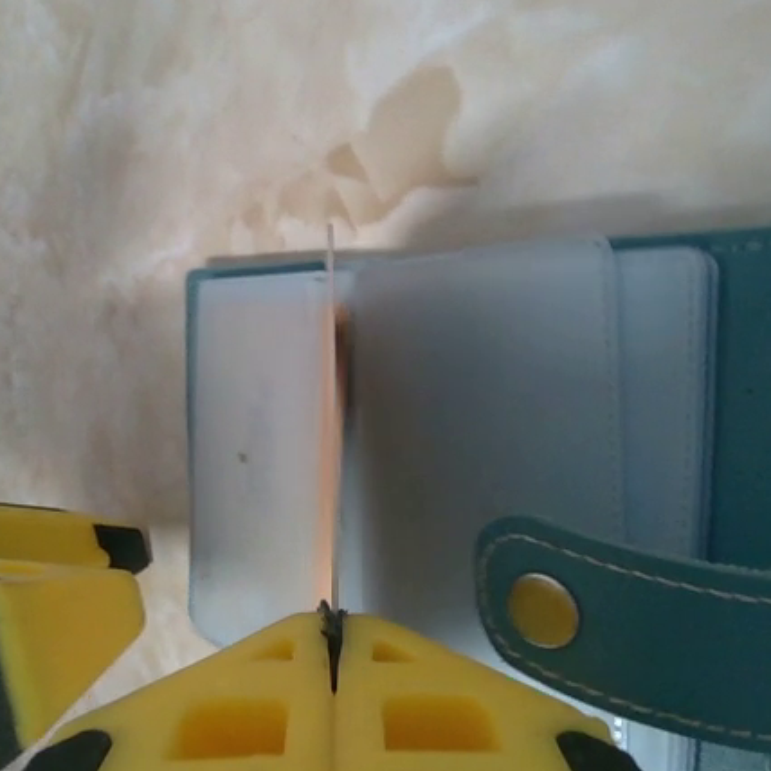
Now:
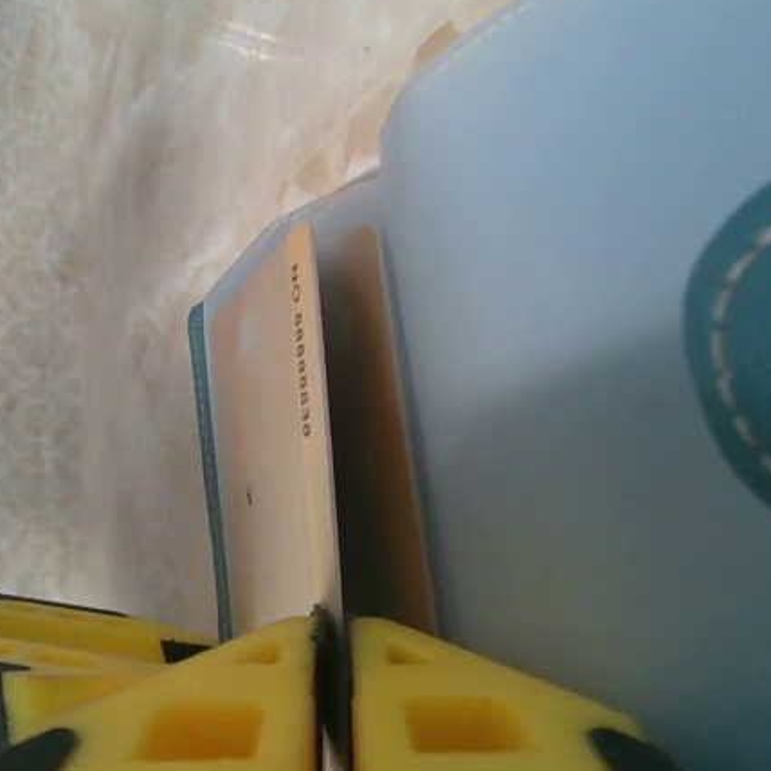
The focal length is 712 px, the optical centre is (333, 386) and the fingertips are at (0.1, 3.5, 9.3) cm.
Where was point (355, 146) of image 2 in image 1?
[285, 208]
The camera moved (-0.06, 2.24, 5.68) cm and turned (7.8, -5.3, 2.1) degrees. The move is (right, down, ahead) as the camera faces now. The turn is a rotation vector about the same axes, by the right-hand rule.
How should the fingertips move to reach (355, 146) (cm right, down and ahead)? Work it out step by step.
Same point in image 1: (285, 208)
Lens distortion: small
Without the rotation = (285, 208) rotated by (-7.8, 5.3, -2.1) degrees = (347, 309)
Parallax in y = 309 - 146 = 163 px
Pixels from centre = 309 - 386 = -77 px
Depth = (focal length * move down - pixels from centre * move ahead) / parallax = (712 * 2.24 - (-77) * 5.68) / 163 = (1594.88 - (-437.36)) / 163 = 2032.24 / 163 = 12.5 cm
Right of the camera = (x - centre x) * depth / focal length = (355 - 333) * 12.5 / 712 = 0.4 cm
Down from the camera = (y - centre y) * depth / focal length = (146 - 386) * 12.5 / 712 = -4.2 cm
From the fingertips = (right, down, depth) - fingertips = (0.4, -4.2, 12.5) - (0.1, 3.5, 9.3) = (0.3, -7.7, 3.2) cm
Would the fingertips close on that exact spot? no
